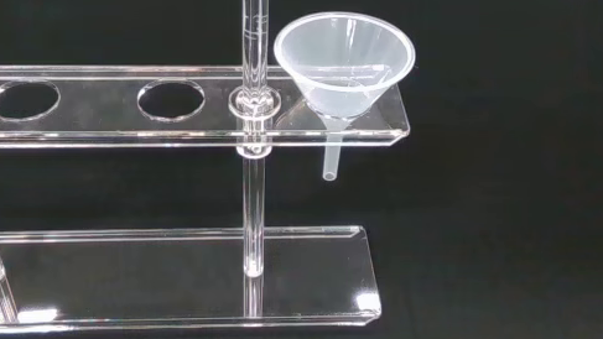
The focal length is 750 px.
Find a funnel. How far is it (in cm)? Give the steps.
Pixel: (344, 60)
Edges: (275, 44), (368, 108)
Size in the image = √((368 − 275)² + (108 − 44)²) = 113 px
Actual size ≈ 7.3 cm
Distance = focal length × actual size ÷ size in the image = 750 × 7.3 ÷ 113 = 48.5 cm
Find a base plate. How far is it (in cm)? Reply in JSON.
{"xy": [99, 277], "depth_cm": 62.1}
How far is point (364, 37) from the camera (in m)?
0.510
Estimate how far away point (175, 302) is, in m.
0.603
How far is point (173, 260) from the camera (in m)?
0.636
